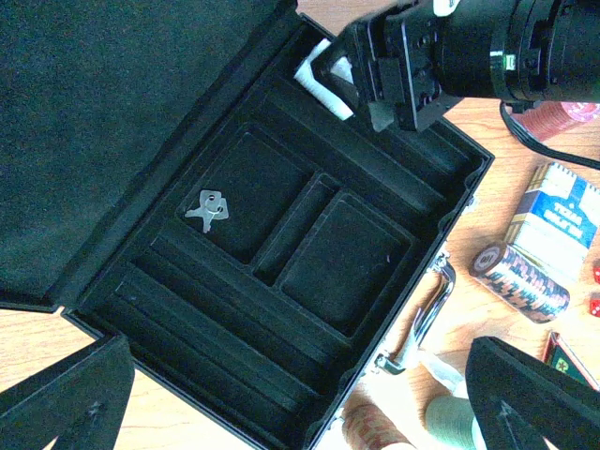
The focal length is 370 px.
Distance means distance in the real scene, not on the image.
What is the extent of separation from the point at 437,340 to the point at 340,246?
121 mm

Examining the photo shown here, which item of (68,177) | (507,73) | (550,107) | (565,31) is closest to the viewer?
(565,31)

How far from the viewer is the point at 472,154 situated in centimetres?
30.7

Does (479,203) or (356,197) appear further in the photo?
(479,203)

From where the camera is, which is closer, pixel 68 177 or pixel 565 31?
pixel 565 31

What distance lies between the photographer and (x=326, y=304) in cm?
29.9

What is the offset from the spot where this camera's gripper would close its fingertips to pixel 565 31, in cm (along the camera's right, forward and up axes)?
(11.4, 5.9, 11.7)

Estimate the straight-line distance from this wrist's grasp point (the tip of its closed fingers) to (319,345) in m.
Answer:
0.198

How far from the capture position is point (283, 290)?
29.2 centimetres

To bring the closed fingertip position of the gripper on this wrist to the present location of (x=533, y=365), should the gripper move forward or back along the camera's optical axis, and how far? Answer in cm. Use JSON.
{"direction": "back", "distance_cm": 2.1}

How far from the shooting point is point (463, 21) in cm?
18.7

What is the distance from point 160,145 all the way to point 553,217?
33.6 centimetres

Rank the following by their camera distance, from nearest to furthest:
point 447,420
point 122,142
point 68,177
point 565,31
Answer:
point 565,31 → point 68,177 → point 122,142 → point 447,420

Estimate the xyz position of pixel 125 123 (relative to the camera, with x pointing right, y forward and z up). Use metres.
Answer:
(-0.110, 0.233, 0.066)

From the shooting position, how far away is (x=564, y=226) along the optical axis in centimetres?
32.3

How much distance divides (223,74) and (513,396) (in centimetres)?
27.2

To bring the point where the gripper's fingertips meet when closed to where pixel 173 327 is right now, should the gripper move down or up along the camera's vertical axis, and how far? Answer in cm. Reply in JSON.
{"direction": "down", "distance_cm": 4.1}

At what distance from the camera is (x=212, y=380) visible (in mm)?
268

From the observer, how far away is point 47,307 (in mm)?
233

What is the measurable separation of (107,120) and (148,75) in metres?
0.040

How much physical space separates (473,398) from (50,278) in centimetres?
25.1

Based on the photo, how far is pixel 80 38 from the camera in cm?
18.1

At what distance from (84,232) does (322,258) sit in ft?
0.575

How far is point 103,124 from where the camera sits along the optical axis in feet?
0.718

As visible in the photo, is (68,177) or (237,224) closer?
(68,177)

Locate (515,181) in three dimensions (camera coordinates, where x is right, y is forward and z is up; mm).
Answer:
(207, 345, 43)

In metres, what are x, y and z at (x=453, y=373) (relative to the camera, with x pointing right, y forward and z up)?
(0.130, 0.302, -0.122)
